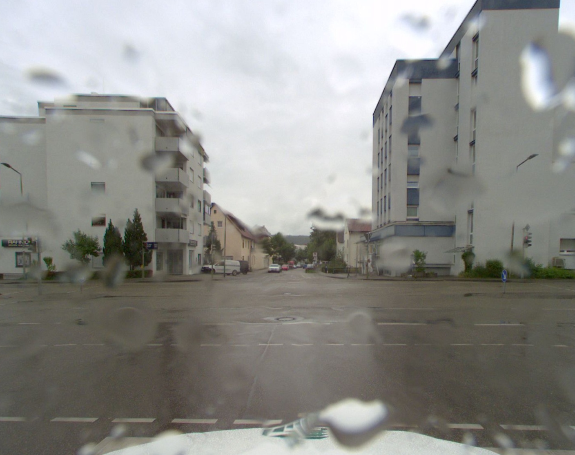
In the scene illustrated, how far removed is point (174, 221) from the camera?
4042cm

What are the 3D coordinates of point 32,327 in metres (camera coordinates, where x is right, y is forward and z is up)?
(-8.06, 12.26, -3.13)

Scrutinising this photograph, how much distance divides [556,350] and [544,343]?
3.13 ft

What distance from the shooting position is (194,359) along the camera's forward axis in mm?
7393

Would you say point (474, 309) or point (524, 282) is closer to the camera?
point (474, 309)

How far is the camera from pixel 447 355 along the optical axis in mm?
7276

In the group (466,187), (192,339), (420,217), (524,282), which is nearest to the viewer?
(192,339)

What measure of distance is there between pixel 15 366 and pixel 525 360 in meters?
9.30

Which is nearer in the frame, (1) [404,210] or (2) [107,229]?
(2) [107,229]

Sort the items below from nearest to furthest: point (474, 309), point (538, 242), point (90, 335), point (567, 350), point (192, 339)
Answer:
point (567, 350)
point (192, 339)
point (90, 335)
point (474, 309)
point (538, 242)

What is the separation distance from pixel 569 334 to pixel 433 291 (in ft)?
39.1

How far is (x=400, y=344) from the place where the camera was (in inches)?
340

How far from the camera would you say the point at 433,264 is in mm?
36652

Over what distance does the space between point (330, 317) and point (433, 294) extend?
9.15 meters

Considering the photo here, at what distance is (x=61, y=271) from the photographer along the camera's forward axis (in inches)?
1391

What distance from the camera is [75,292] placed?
23.0m

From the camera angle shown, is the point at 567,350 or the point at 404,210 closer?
the point at 567,350

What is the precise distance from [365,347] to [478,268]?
82.1 ft

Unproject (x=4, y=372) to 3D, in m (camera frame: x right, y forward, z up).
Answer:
(-4.88, 6.60, -2.47)

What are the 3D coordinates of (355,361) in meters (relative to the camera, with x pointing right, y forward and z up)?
(1.21, 6.86, -2.39)

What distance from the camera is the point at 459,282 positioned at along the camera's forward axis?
88.1ft

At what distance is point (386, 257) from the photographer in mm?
41365

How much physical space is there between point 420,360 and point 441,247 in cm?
3207
